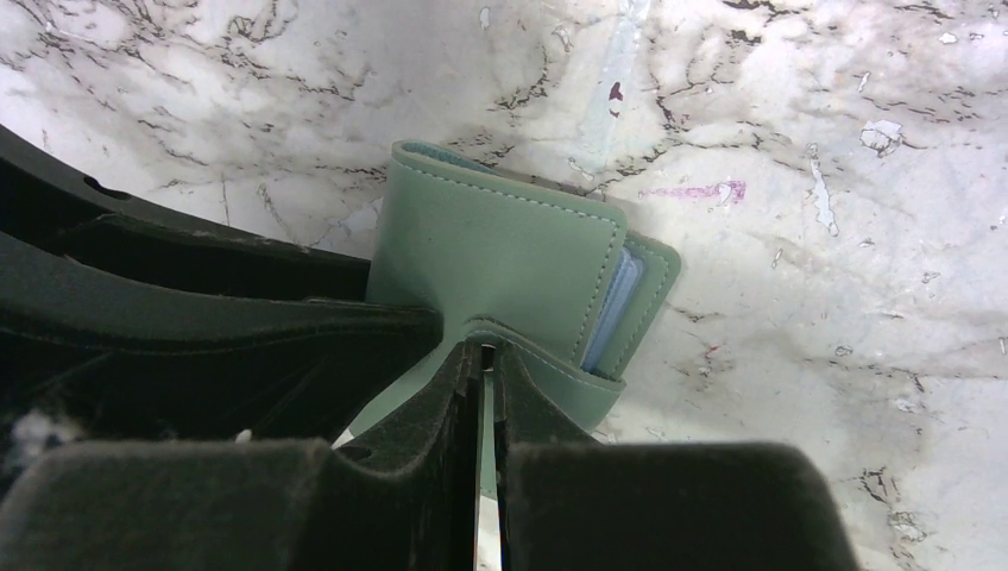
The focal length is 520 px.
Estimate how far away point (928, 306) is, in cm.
12.8
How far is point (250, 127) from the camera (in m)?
0.166
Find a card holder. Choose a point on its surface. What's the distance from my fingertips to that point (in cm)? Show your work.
Where the fingertips would meet: at (488, 354), depth ≈ 14.9 cm
Card holder: at (498, 249), depth ≈ 14.1 cm
Forward = object depth - fingertip depth = 14.1 - 14.9 = -0.8 cm
Right of the fingertips ≈ 0.3 cm
Down from the fingertips ≈ -3.0 cm
Straight-line distance = √(forward² + right² + down²) = √((-0.8)² + 0.3² + (-3.0)²) = 3.1 cm
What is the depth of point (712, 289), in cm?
14.3
